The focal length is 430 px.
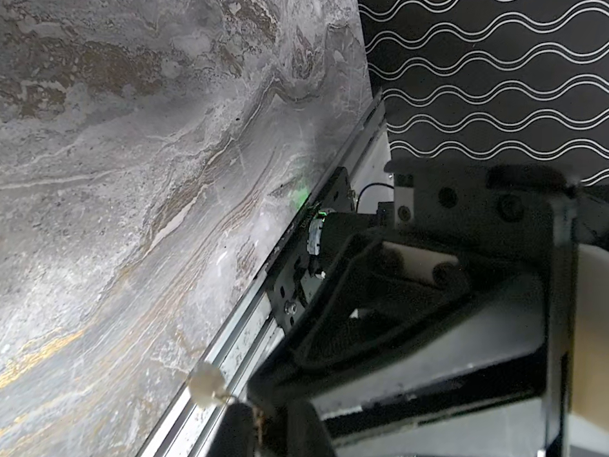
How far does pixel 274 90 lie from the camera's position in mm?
383

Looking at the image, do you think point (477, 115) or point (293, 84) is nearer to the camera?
point (293, 84)

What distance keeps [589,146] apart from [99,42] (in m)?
0.621

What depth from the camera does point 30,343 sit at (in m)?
0.202

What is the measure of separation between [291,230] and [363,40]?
35.8 cm

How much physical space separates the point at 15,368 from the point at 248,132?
0.222 metres

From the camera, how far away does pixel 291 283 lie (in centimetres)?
41.7

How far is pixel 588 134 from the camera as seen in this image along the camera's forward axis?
59.3 cm

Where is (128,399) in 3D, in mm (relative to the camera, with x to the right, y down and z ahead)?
(-105, 93, 259)

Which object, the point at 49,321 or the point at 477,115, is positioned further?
the point at 477,115

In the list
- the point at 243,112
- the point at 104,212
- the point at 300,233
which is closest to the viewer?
the point at 104,212

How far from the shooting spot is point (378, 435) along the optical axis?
12.1cm

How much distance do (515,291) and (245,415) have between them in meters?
0.086

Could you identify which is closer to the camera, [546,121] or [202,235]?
[202,235]

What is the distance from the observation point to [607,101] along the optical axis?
564mm

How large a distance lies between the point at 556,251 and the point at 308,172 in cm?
33.2

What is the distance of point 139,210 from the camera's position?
25.4 cm

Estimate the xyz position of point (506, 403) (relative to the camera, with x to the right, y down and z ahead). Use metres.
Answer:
(0.060, 0.048, 0.140)

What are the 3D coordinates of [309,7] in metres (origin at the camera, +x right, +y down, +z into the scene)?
(0.004, -0.217, 0.436)

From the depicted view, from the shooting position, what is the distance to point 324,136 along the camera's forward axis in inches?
19.03

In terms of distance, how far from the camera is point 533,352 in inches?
5.58

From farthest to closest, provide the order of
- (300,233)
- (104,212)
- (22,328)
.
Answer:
(300,233) → (104,212) → (22,328)

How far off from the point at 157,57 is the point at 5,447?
0.207 meters
